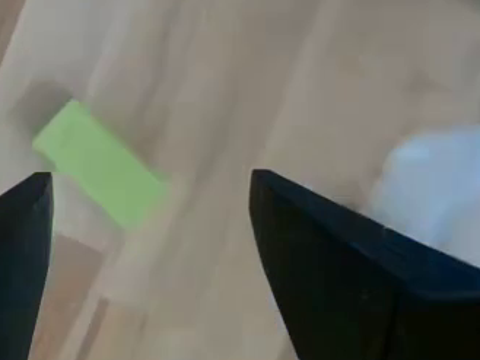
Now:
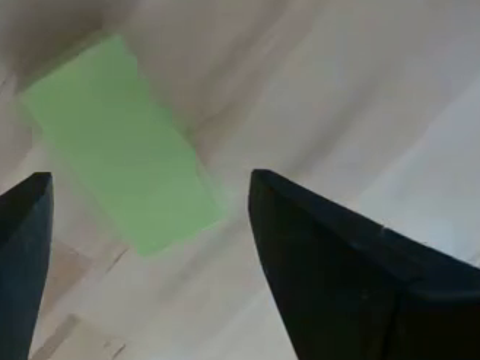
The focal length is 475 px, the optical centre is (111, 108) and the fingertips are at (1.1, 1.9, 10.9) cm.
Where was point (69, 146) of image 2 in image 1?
[71, 168]
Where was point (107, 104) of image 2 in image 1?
[81, 135]
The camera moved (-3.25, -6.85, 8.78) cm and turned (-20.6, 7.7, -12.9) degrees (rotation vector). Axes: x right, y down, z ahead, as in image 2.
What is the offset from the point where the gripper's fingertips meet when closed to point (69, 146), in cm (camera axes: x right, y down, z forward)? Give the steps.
Same point in image 1: (71, 168)
Lens distortion: small
With the camera's turn undone = (71, 168) rotated by (20.6, -7.7, 12.9) degrees = (11, -23)
Disparity in y = -23 - 146 = -169 px
Pixels from centre = -23 - 108 = -131 px
Depth = (focal length × move down - pixels from centre × move ahead) / disparity = (475 × (-6.85) - (-131) × 8.78) / (-169) = (-3253.75 - (-1150.18)) / (-169) = -2103.57 / (-169) = 12.4 cm
Right of the camera = (x - centre x) × depth / focal length = (69 - 111) × 12.4 / 475 = -1.1 cm
Down from the camera = (y - centre y) × depth / focal length = (146 - 108) × 12.4 / 475 = 1.0 cm
From the fingertips = (right, down, depth) - fingertips = (-1.1, 1.0, 12.4) - (1.1, 1.9, 10.9) = (-2.2, -0.9, 1.5) cm
Between the fingers? no
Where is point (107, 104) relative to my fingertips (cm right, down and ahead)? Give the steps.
Same point in image 1: (81, 135)
Lens distortion: small
With the camera's turn undone = (81, 135) rotated by (20.6, -7.7, 12.9) degrees = (27, -56)
Disparity in y = -56 - 104 = -160 px
Pixels from centre = -56 - 108 = -164 px
Depth = (focal length × move down - pixels from centre × move ahead) / disparity = (475 × (-6.85) - (-164) × 8.78) / (-160) = (-3253.75 - (-1439.92)) / (-160) = -1813.83 / (-160) = 11.3 cm
Right of the camera = (x - centre x) × depth / focal length = (107 - 111) × 11.3 / 475 = -0.1 cm
Down from the camera = (y - centre y) × depth / focal length = (104 - 108) × 11.3 / 475 = -0.1 cm
From the fingertips = (right, down, depth) - fingertips = (-0.1, -0.1, 11.3) - (1.1, 1.9, 10.9) = (-1.2, -2.0, 0.4) cm
Between the fingers? maybe
